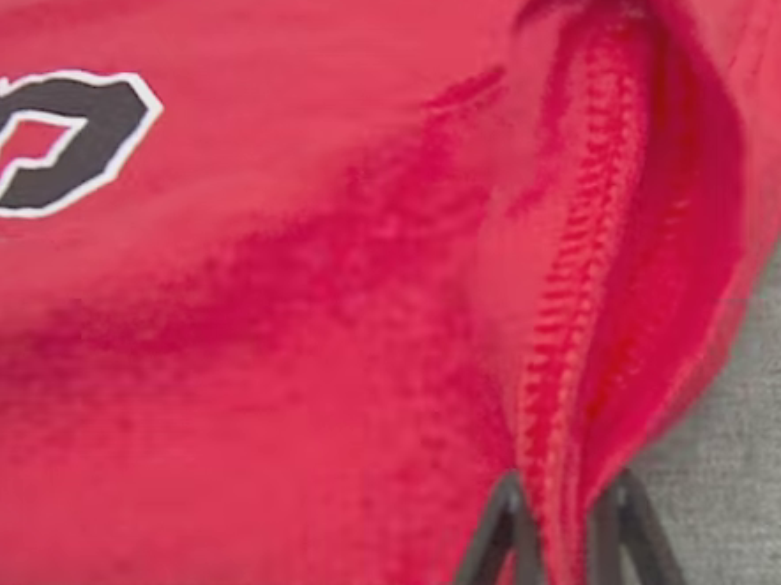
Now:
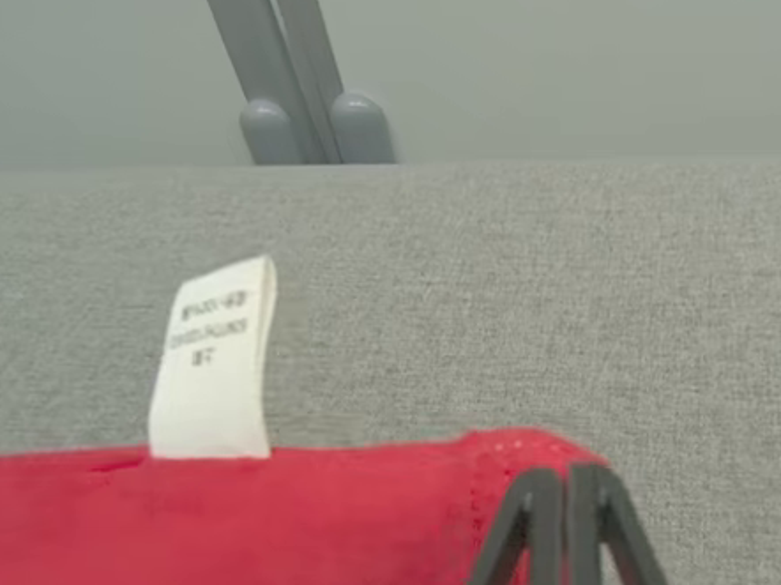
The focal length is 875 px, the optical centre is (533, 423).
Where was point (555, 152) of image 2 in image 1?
out of view
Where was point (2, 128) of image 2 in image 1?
out of view
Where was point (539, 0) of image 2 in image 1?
out of view
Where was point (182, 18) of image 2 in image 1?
out of view
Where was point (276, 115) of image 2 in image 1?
out of view
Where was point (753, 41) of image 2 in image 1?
out of view
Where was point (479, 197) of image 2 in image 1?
out of view
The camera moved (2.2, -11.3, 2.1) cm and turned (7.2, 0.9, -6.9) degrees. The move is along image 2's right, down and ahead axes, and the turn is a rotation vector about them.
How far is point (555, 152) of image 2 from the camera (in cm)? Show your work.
Match in image 1: out of view, so can't triangulate
Estimated depth ≈ 63.6 cm
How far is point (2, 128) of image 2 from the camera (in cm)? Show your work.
Match in image 1: out of view, so can't triangulate
Estimated depth ≈ 67.8 cm
